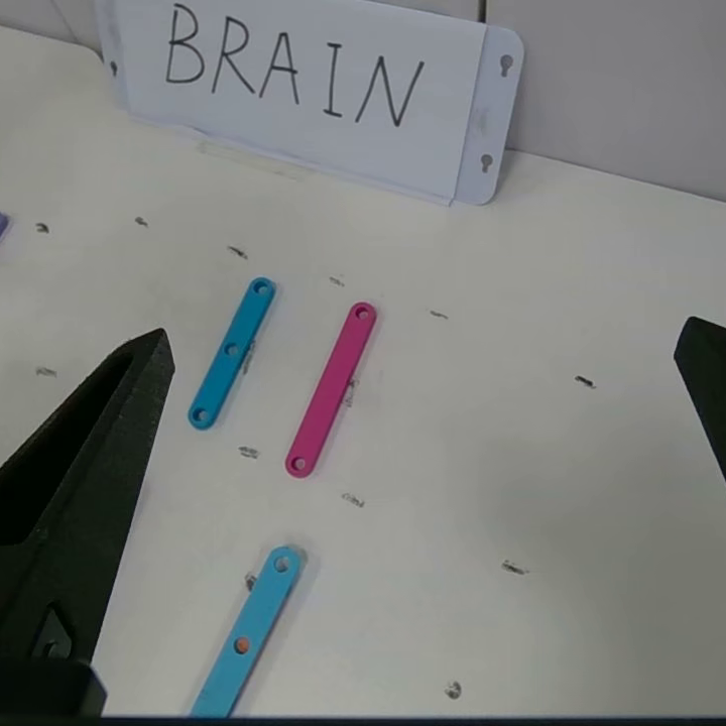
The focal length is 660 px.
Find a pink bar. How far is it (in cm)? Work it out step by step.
Pixel: (349, 349)
Edge pixels: (294, 476), (367, 302)
Span in pixels = √((367 − 294)² + (476 − 302)²) = 189 px
Actual span ≈ 13.0 cm
Distance = focal length × actual span / span in pixels = 660 × 13.0 / 189 = 45.4 cm
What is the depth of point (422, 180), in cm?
48.9
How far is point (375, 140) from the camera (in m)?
0.485
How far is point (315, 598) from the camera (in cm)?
39.0
